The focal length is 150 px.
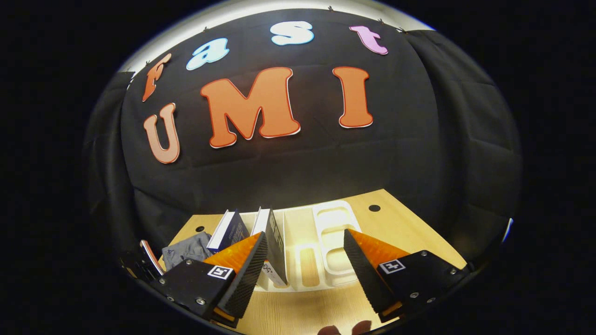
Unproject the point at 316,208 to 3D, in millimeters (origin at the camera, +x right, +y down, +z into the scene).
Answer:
(47, 114, 393)

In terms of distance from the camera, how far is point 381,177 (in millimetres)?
691

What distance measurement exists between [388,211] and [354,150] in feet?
1.126

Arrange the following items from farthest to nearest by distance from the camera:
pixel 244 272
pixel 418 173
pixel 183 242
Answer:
pixel 418 173, pixel 183 242, pixel 244 272

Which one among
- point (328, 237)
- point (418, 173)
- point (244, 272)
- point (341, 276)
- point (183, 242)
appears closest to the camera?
point (244, 272)

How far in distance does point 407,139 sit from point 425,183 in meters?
0.409

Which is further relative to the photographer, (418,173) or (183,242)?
(418,173)

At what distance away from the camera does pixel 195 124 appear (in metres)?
0.498

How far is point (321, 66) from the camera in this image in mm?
455

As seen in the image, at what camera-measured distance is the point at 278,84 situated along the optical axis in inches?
18.82

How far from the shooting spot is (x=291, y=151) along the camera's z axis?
0.609 metres

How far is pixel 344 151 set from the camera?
629mm

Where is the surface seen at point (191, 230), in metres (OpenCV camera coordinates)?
(-0.601, 0.375, 0.602)

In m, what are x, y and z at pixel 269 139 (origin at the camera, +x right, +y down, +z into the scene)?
(-0.118, -0.144, 0.574)

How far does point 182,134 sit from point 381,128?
0.908 m

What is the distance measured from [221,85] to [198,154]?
0.353 m

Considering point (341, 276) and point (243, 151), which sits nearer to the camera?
point (341, 276)

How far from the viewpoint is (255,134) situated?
55.8 centimetres

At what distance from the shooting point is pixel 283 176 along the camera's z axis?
653 mm

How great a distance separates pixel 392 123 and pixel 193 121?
0.901 meters

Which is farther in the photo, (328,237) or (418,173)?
(418,173)

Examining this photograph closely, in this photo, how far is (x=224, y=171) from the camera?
611mm

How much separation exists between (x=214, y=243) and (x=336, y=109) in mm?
635
